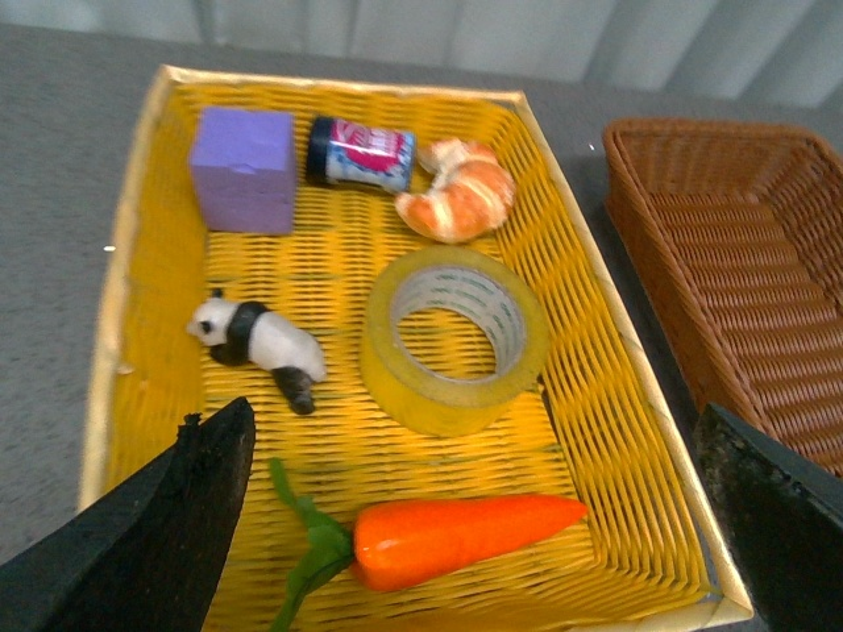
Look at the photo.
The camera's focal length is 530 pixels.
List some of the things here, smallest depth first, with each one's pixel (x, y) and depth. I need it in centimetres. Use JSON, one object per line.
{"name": "orange toy carrot", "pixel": [403, 544], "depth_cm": 24.4}
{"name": "yellow basket", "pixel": [650, 552], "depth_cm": 27.3}
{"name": "panda toy", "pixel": [236, 333], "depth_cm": 28.5}
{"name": "purple cube", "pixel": [243, 162], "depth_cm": 32.1}
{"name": "yellow tape roll", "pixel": [470, 283], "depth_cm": 33.8}
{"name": "orange shrimp toy", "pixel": [470, 195], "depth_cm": 37.4}
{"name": "small soda can", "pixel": [339, 149], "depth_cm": 38.0}
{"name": "brown basket", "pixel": [733, 232], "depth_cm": 47.6}

